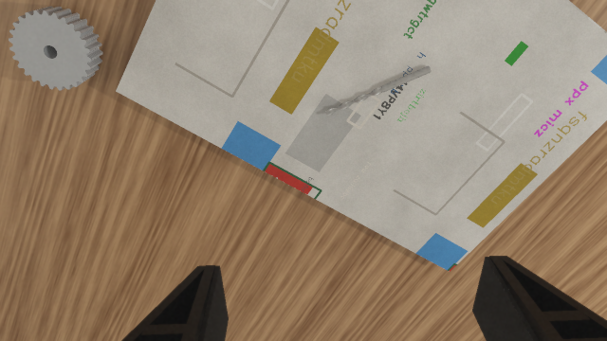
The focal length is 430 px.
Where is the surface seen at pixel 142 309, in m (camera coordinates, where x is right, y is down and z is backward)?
(-0.120, 0.103, -0.319)

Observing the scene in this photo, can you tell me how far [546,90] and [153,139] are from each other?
0.729ft

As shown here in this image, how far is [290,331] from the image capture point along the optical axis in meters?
0.331

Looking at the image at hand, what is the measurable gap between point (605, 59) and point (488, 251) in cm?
13.8

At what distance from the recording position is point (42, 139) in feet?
0.832

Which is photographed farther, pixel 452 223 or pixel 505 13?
pixel 452 223

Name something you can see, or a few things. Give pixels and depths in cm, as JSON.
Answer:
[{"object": "book", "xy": [398, 140], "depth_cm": 24.3}, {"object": "gear", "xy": [61, 36], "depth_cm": 21.1}]

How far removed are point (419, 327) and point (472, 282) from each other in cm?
5.6

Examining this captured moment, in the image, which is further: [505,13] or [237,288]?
[237,288]

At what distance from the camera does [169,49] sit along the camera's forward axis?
21.9cm

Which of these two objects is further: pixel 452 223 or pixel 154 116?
pixel 452 223

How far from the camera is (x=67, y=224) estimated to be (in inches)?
11.12

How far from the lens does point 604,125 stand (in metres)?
0.251

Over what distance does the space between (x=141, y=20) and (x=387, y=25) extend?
4.95 inches

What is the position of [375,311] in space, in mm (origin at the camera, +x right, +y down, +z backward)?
(54, 106, -321)

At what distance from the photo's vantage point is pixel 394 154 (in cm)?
24.8

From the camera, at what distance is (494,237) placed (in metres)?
0.289

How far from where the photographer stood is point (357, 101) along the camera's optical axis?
22.9 centimetres
